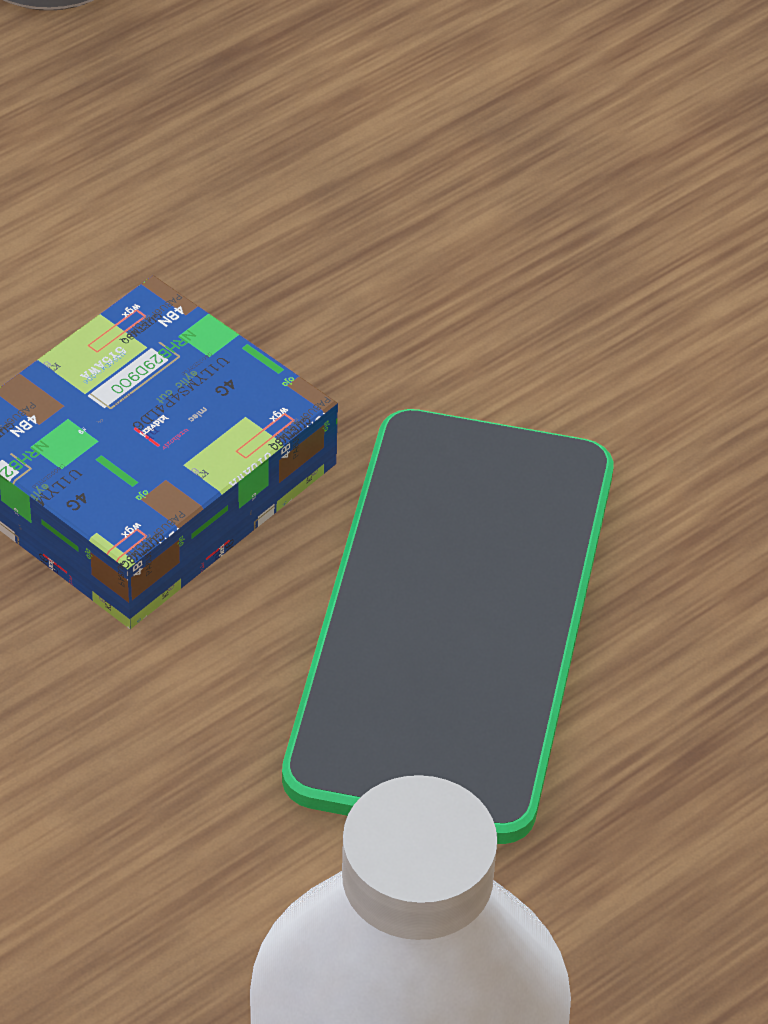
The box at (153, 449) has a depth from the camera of 92.2 centimetres.
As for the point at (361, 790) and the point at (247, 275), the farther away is the point at (247, 275).
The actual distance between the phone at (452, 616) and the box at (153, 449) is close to 9.5 centimetres.
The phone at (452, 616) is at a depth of 91.1 centimetres.
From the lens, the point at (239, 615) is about 92.0 centimetres away.
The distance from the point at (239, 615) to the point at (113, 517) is 4.6 centimetres.
